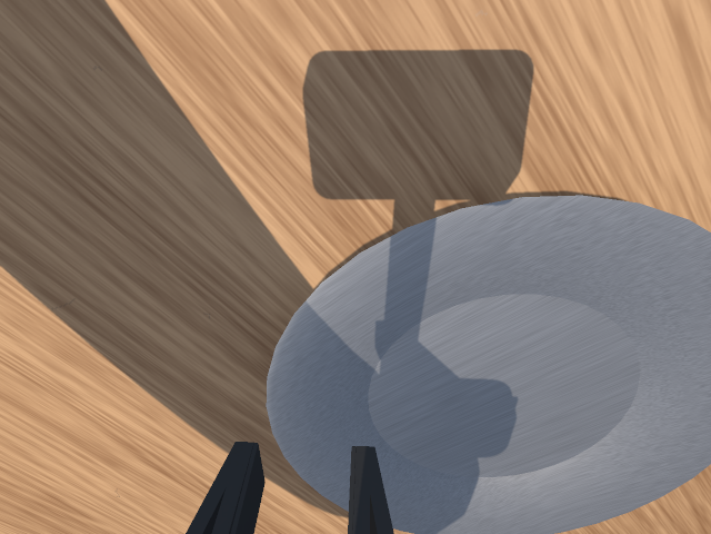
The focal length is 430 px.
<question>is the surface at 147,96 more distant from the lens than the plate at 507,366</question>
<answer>nope</answer>
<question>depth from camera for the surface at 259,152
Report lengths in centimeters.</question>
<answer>15.2 cm</answer>
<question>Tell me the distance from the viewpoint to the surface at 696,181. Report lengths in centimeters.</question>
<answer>15.3 cm</answer>
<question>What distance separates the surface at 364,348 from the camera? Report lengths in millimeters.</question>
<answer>189 mm</answer>
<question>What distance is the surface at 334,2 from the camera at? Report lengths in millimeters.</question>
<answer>127 mm</answer>
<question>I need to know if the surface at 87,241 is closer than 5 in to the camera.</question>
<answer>nope</answer>
